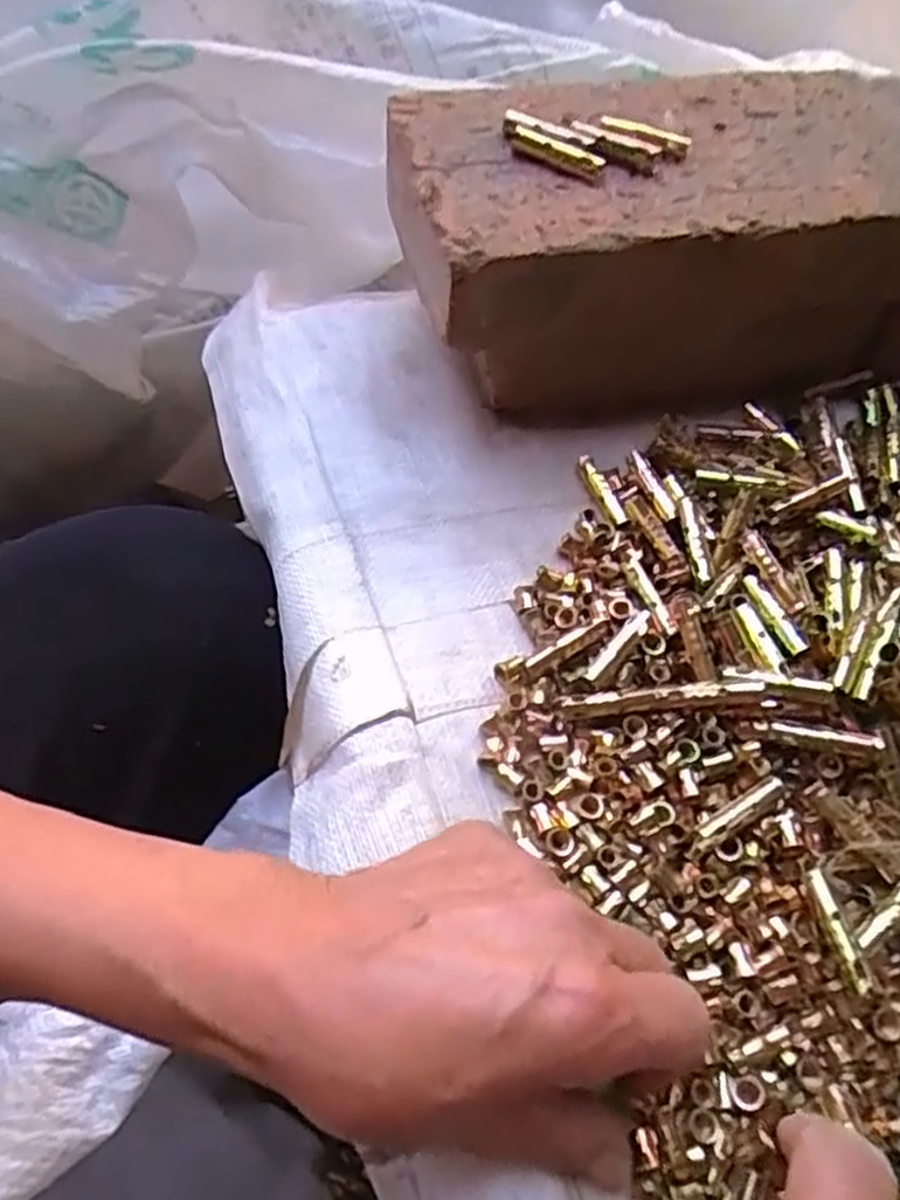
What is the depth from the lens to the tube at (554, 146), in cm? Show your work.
Opposite edges: (502, 123), (605, 166)
Real size across the line of sight ≈ 4.7 cm
Size in the image = sqrt((605 - 502)^2 + (166 - 123)^2) = 112 px
Focal length ≈ 840 px
Distance from the camera = focal length * real size / size in the image = 840 * 4.7 / 112 = 35.2 cm
